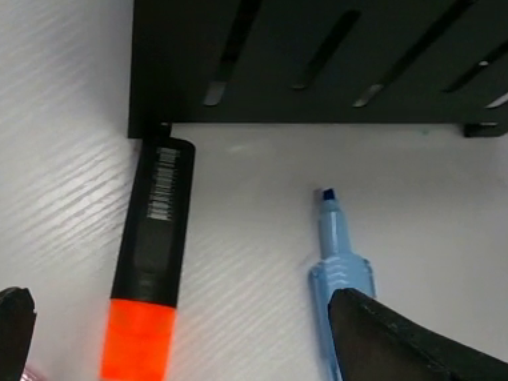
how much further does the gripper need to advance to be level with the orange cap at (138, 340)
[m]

0.017 metres along the approach axis.

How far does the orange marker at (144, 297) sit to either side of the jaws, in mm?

That's 16 millimetres left.

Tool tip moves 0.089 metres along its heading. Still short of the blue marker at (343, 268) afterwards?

no

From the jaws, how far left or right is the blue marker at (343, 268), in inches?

Approximately 2.7 inches right.

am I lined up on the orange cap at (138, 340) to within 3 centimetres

no

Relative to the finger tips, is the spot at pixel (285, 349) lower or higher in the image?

The spot at pixel (285, 349) is lower in the image.

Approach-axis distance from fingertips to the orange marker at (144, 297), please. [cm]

The orange marker at (144, 297) is 3.1 centimetres ahead.

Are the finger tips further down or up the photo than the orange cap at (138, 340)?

The finger tips are further up in the photo.

